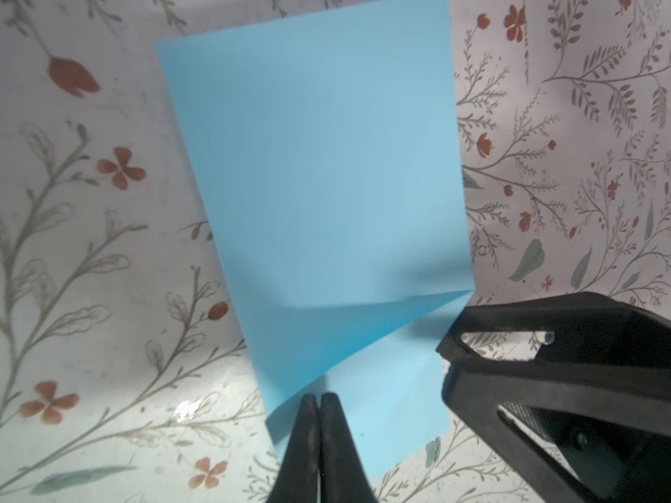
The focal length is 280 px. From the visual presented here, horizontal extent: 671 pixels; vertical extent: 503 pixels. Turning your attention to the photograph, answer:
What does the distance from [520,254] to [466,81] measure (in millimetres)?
102

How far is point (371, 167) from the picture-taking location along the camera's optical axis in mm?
105

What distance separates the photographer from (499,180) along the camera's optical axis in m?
0.163

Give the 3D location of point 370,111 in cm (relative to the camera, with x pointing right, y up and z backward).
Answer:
(1.2, 4.7, -10.1)

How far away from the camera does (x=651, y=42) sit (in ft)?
0.681

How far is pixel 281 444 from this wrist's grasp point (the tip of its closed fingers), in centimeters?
4.8

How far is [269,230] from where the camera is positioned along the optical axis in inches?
4.08

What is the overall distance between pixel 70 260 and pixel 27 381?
3.9cm

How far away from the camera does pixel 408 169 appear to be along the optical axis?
10.9 centimetres

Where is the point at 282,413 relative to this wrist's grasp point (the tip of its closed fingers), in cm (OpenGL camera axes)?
(-1.8, -1.6, -2.8)

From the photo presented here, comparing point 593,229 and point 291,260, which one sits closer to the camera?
point 291,260

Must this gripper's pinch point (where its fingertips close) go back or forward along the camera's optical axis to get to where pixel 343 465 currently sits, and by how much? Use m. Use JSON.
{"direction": "back", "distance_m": 0.031}

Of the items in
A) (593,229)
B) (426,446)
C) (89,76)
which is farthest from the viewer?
(593,229)

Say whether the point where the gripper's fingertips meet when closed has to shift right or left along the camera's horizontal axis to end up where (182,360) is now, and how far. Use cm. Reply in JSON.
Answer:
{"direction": "left", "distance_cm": 5.2}

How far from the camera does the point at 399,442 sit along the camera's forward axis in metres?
0.156

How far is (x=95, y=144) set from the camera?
0.084 meters

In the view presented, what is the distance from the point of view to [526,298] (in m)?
0.190

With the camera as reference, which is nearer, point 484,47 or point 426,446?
point 484,47

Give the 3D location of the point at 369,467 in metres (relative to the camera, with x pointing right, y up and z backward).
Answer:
(0.017, -0.106, -0.150)

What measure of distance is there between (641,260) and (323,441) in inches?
12.45

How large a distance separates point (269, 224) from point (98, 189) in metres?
0.054

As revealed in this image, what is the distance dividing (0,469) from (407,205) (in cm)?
16.0

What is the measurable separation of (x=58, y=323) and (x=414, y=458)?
18.0cm

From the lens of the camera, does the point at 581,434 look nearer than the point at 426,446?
Yes

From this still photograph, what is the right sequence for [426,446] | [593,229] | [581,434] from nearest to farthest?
[581,434], [426,446], [593,229]

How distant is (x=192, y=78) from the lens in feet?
0.291

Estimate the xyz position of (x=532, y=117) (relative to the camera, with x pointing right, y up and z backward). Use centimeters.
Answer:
(11.3, 7.3, -16.7)
